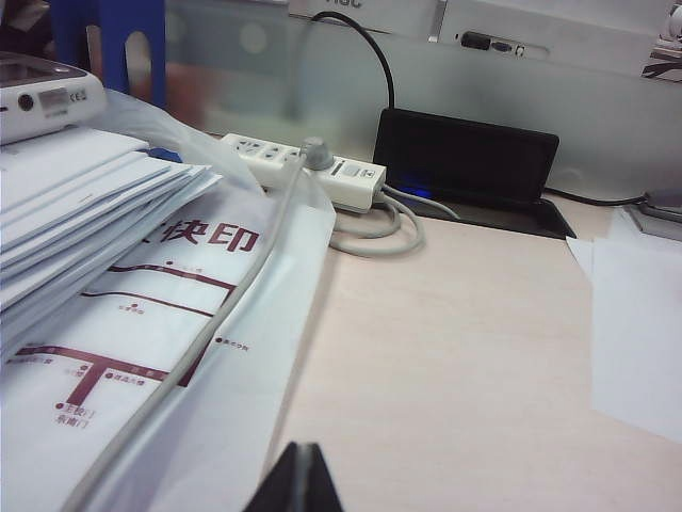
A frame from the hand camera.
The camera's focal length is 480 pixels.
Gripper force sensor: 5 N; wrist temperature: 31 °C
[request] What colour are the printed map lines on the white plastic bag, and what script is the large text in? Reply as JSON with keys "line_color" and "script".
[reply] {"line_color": "dark red", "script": "Chinese"}
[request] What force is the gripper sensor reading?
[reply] 5 N
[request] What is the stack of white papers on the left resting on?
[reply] A printed plastic bag
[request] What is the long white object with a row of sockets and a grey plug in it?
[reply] It is a power strip.
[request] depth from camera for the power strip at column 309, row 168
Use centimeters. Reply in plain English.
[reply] The photo places the power strip at column 309, row 168 at a depth of 52.4 cm.
